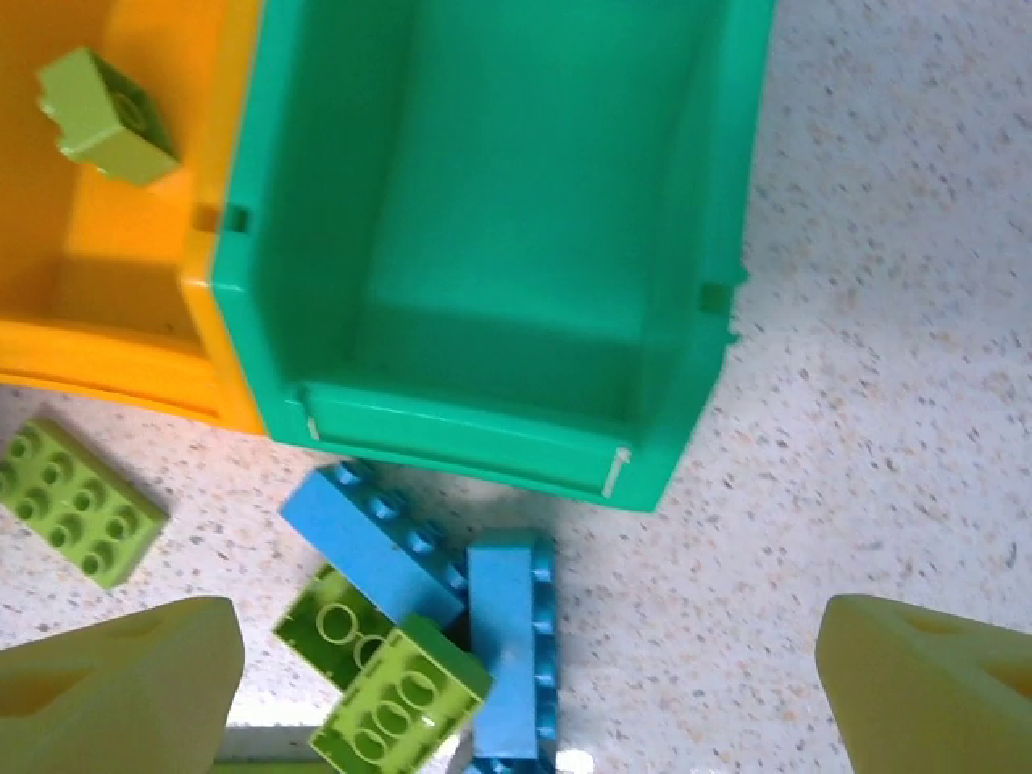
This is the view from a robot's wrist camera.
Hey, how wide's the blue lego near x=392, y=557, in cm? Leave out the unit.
2.7
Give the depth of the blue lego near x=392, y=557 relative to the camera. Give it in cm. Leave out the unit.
19.2
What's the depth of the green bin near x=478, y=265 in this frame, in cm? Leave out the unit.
22.3
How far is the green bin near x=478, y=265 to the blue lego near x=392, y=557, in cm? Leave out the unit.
10.3
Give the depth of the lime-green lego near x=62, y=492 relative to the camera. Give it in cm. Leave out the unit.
22.8
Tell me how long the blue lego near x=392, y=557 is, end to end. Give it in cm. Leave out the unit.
6.3
